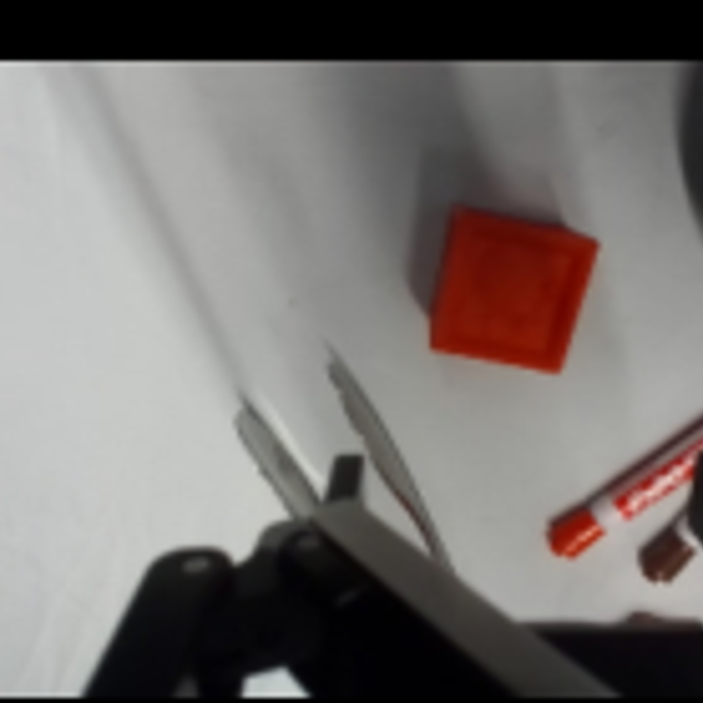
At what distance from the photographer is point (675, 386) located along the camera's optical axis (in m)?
0.293

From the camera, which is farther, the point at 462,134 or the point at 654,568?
the point at 654,568

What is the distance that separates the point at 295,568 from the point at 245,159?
22.5cm

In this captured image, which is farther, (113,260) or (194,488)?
(194,488)

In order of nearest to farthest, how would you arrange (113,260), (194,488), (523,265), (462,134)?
(523,265) → (462,134) → (113,260) → (194,488)

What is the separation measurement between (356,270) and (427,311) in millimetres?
39

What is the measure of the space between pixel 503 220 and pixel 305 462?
0.537 feet

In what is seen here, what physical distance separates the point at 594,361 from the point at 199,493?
8.58 inches

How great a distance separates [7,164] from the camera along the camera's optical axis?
29.8cm

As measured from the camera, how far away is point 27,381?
0.326m

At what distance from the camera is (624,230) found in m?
0.277

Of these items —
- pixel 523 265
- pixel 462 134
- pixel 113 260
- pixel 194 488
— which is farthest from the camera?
pixel 194 488

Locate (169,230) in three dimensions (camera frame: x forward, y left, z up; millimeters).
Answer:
(298, 84, 56)

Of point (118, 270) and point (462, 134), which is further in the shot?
point (118, 270)

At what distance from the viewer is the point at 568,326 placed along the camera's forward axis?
24.2 cm

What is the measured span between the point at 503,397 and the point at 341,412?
83 millimetres

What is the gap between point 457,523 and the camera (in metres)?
0.325

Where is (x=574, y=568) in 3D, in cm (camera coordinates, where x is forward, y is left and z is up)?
(32.6, -12.4, -12.2)

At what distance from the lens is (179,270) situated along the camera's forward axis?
303mm

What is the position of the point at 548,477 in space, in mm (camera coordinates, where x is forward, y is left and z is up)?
(313, -105, -67)

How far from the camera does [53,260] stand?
0.308 m

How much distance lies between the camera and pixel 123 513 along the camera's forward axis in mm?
343

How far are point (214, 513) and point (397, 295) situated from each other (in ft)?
0.513
